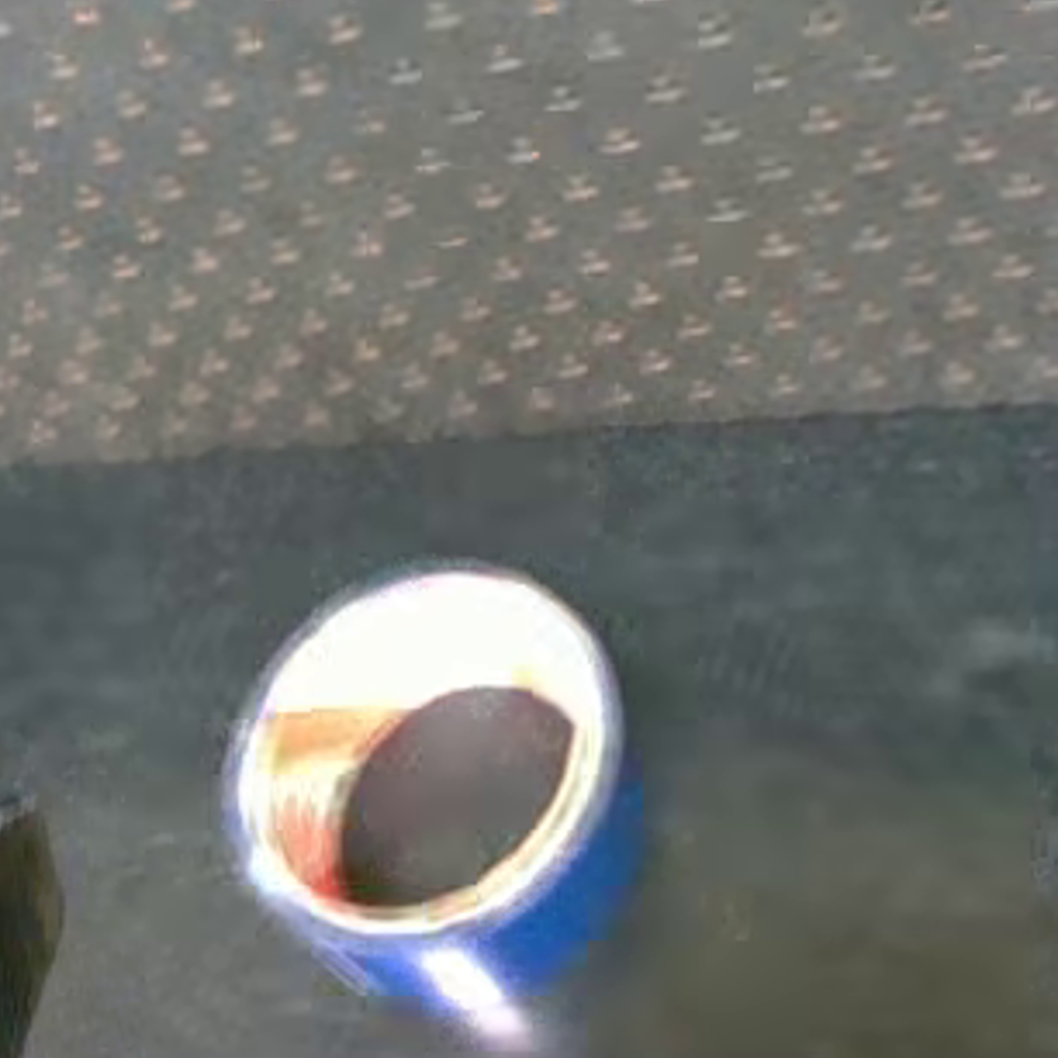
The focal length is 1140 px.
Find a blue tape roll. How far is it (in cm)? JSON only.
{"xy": [437, 630], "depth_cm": 29.3}
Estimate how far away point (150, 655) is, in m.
0.34
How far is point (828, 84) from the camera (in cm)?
27.5
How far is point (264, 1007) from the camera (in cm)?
27.3
